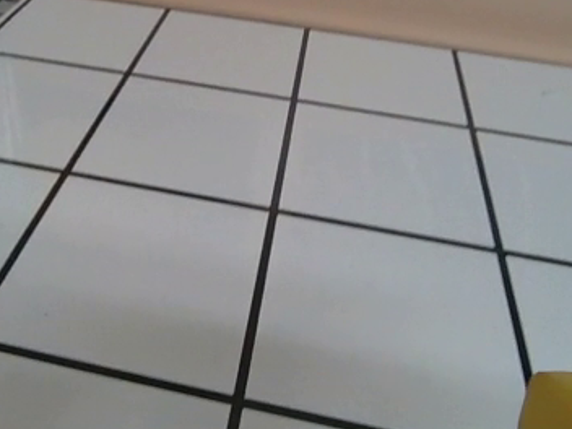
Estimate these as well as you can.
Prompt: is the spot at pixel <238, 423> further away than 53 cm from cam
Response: No.

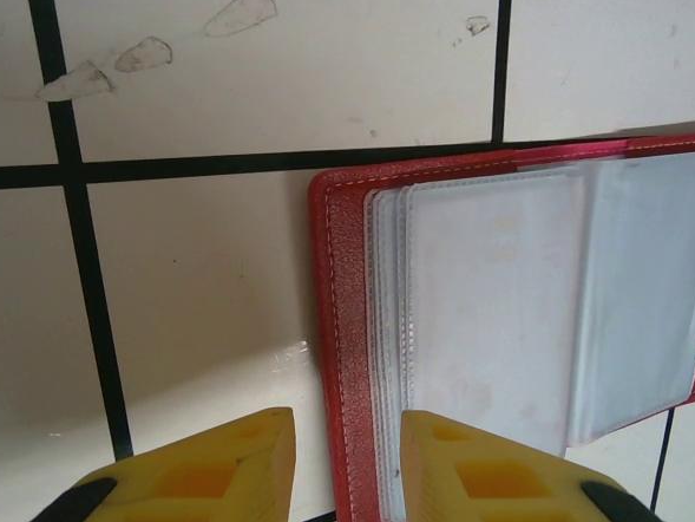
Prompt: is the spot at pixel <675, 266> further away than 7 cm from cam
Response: Yes.

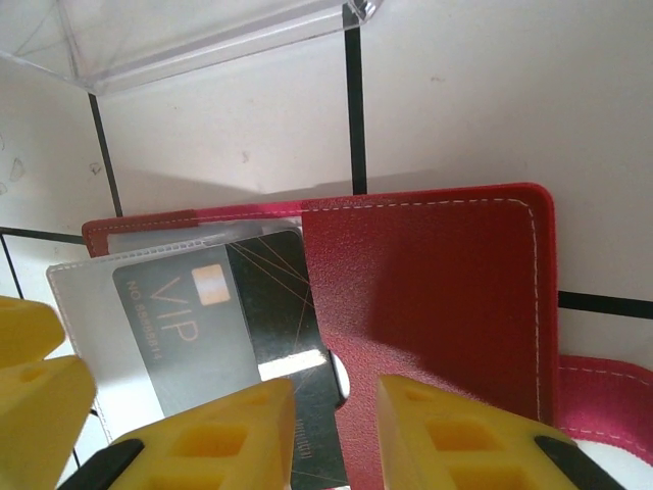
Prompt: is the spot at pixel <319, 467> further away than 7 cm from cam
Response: Yes.

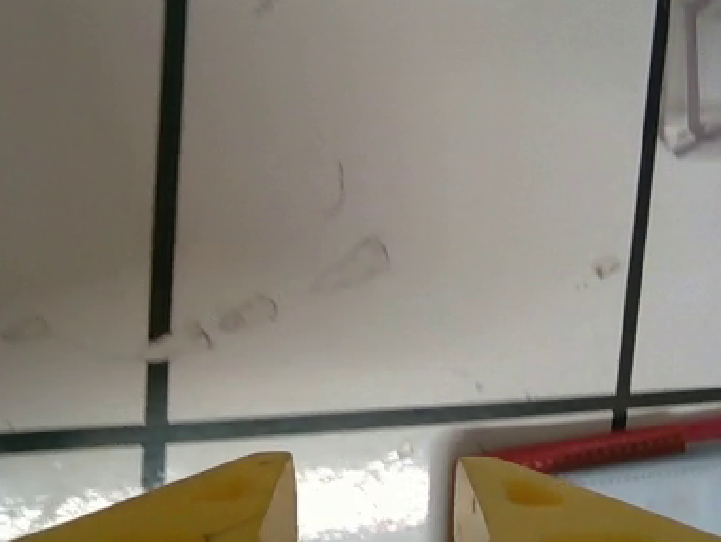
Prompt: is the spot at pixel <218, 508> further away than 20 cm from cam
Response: No.

